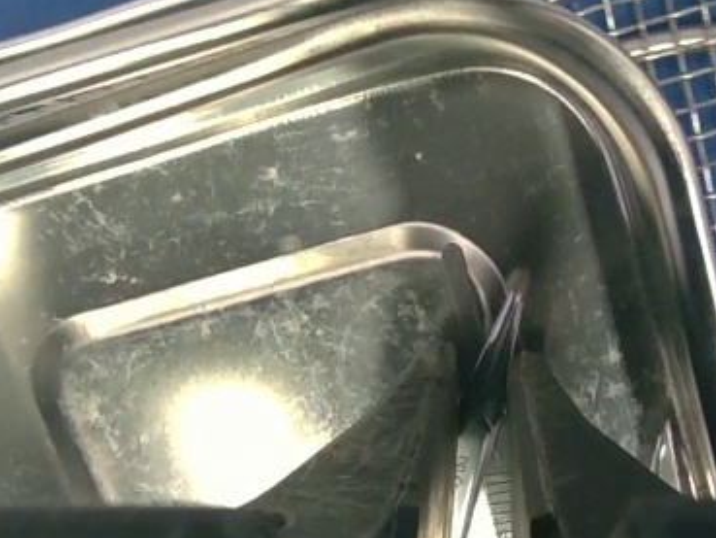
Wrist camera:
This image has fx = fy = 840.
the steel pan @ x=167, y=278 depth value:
16 centimeters
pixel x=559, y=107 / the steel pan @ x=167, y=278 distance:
8 centimeters
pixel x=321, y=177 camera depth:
15 centimeters
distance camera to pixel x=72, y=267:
16 centimeters
